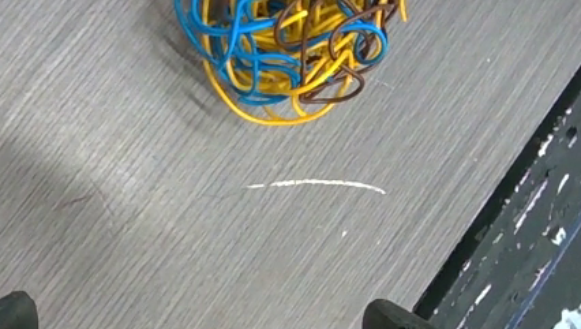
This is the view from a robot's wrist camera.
(1) How far is it from the spot at pixel 82,58 over to the spot at pixel 210,309?
[1] 12.3 centimeters
[2] 3.9 centimeters
[3] 6.9 centimeters
[4] 2.2 centimeters
Solution: [1] 12.3 centimeters
(2) From where this photo was taken, how far away is the spot at pixel 330,253?
[1] 58.5 centimeters
[2] 41.7 centimeters
[3] 29.8 centimeters
[4] 21.2 centimeters
Solution: [3] 29.8 centimeters
(3) How far from the camera would you say the spot at pixel 210,309 is?
[1] 26.4 centimeters
[2] 87.9 centimeters
[3] 160.4 centimeters
[4] 48.2 centimeters
Solution: [1] 26.4 centimeters
(4) Checking: how far is the spot at pixel 308,313 from my camera right now?
[1] 8.3 centimeters
[2] 29.4 centimeters
[3] 55.4 centimeters
[4] 15.6 centimeters
Solution: [2] 29.4 centimeters
(5) Less than 30 centimeters between the lens and the spot at pixel 47,8?
[1] Yes
[2] No
Solution: [1] Yes
(6) Guess how far the spot at pixel 199,86 is from the lens.
[1] 4.3 centimeters
[2] 25.1 centimeters
[3] 7.8 centimeters
[4] 14.0 centimeters
Solution: [2] 25.1 centimeters
(7) Is the separation between the spot at pixel 257,85 and the camera under 50 centimeters?
[1] Yes
[2] No
Solution: [1] Yes
(8) Camera distance of the spot at pixel 82,58?
[1] 22.4 centimeters
[2] 49.1 centimeters
Solution: [1] 22.4 centimeters
